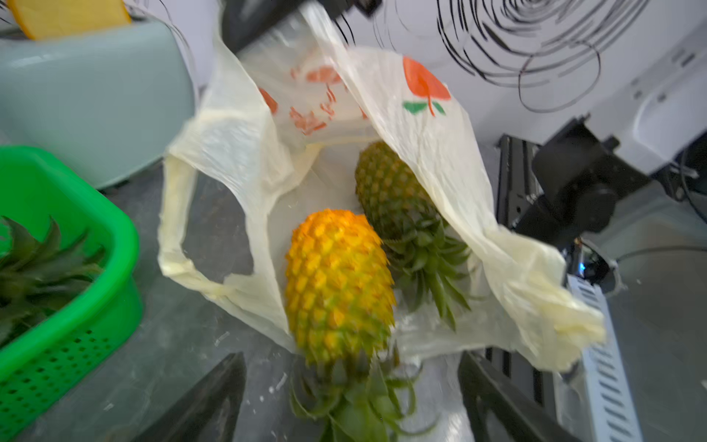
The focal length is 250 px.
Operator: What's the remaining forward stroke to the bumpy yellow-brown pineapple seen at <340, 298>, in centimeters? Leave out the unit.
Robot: 8.1
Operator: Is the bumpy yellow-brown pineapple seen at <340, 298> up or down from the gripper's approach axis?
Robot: down
